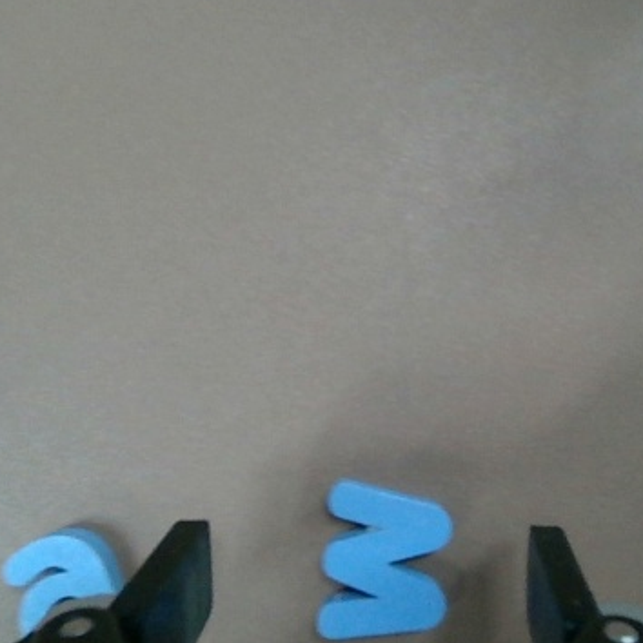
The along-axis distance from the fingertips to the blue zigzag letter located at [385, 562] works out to 12 mm.
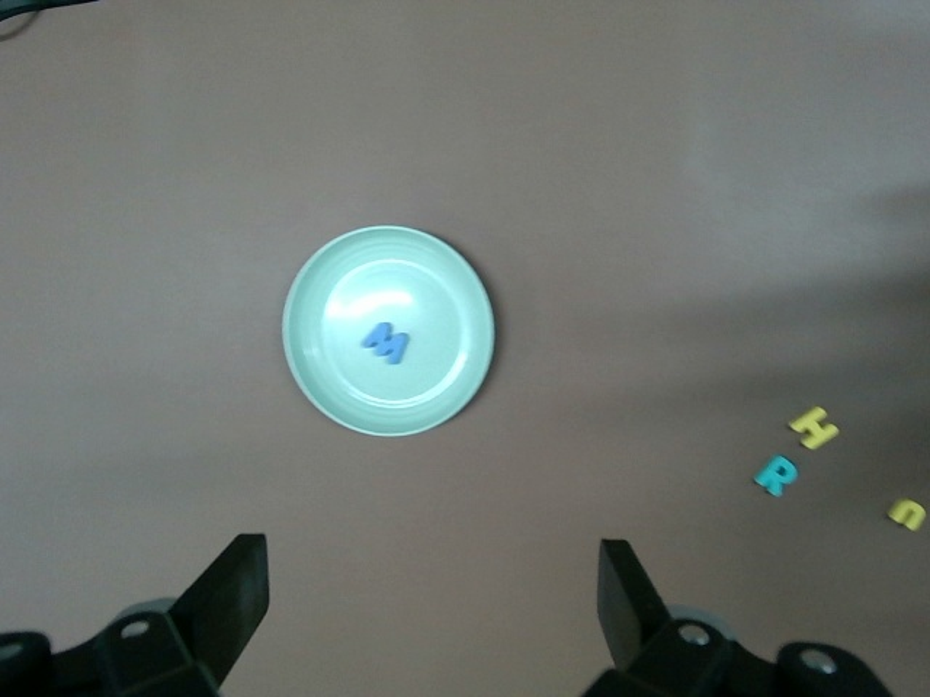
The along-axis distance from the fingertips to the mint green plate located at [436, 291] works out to 388 mm.
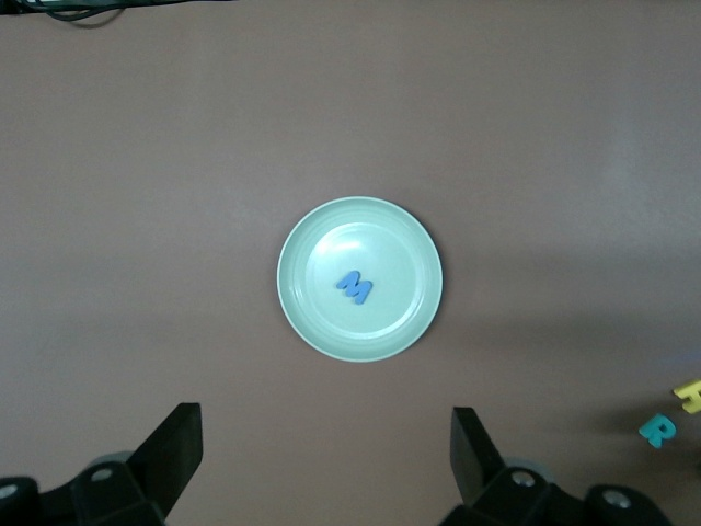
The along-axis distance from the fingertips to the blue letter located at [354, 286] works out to 365 mm.
